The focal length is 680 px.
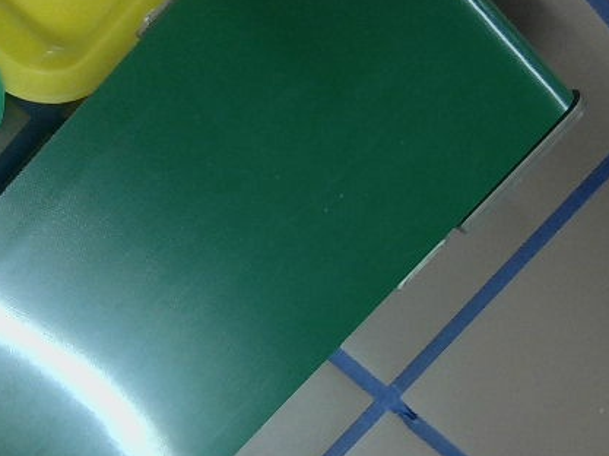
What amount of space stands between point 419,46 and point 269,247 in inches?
4.12

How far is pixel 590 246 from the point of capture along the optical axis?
386 mm

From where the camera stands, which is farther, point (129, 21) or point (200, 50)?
point (129, 21)

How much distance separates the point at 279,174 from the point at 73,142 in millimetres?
83

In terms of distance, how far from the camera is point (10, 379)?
0.294 meters

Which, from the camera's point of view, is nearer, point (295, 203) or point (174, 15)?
point (174, 15)

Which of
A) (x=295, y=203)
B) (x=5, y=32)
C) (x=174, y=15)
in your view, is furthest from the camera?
(x=5, y=32)

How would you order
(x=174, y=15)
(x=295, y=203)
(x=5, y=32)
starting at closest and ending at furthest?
(x=174, y=15)
(x=295, y=203)
(x=5, y=32)

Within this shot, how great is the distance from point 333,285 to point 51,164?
0.412 ft

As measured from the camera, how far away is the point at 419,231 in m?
0.295

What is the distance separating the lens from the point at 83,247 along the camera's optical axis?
285 mm

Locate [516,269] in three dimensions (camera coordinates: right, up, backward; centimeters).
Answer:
(12.2, -2.4, -38.5)

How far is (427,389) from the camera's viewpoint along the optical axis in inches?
15.58

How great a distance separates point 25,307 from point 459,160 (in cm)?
19.3

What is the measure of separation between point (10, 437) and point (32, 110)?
0.502 feet

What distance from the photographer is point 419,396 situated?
0.396 metres

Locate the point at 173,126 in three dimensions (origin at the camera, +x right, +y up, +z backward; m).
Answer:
(-0.053, 0.041, -0.277)

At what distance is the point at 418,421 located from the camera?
39.9cm

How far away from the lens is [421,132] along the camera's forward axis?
286 millimetres

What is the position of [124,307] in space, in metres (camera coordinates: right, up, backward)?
(-0.076, -0.034, -0.291)

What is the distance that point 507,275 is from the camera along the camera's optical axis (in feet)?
1.263

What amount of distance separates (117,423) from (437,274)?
0.185 metres
